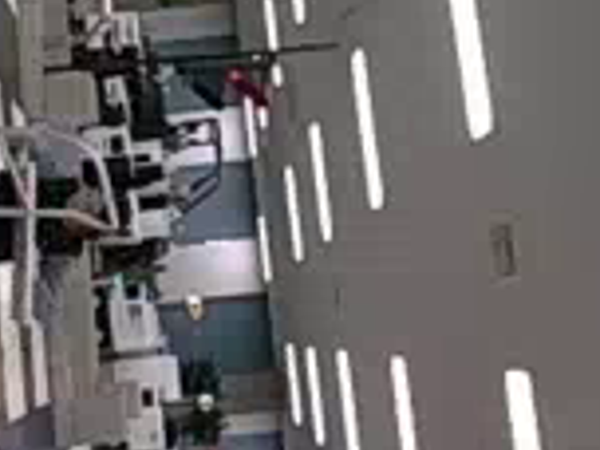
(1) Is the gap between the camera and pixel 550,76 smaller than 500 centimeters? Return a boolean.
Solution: True
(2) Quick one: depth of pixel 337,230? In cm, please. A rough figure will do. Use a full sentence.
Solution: The distance from the camera to pixel 337,230 is 869 centimeters.
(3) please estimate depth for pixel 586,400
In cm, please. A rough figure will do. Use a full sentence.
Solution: Measured from the camera, pixel 586,400 is 376 centimeters away.
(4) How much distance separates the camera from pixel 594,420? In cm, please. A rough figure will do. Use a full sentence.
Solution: Pixel 594,420 lies at roughly 373 centimeters from the camera.
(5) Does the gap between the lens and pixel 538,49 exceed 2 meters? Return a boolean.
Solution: True
